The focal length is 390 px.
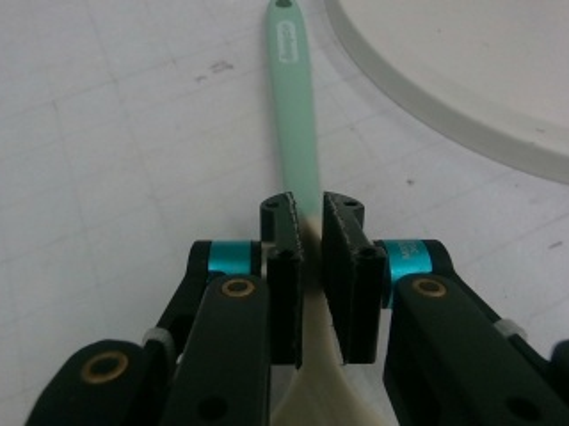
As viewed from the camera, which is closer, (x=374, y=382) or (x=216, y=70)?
(x=374, y=382)

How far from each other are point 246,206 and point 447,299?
6.9 cm

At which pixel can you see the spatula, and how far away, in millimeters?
[294,107], 135 millimeters

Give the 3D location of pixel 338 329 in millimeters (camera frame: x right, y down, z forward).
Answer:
(11, 24, 81)

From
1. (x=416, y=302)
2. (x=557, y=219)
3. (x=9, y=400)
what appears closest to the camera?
(x=416, y=302)

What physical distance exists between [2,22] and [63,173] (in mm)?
94

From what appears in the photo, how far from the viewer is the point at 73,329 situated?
104mm

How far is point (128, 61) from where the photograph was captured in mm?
151

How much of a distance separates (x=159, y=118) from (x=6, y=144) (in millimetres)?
56

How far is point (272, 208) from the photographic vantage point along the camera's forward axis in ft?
0.30

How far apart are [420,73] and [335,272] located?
0.08 metres

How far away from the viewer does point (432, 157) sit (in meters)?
0.13

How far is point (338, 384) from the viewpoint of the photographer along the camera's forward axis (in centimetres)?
8.2

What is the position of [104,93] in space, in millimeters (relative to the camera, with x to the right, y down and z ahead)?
(-69, -46, 143)

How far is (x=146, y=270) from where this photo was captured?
111 millimetres

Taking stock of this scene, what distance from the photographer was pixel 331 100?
0.14m

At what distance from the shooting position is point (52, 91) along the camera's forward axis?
0.14 metres

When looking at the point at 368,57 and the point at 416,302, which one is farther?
the point at 368,57
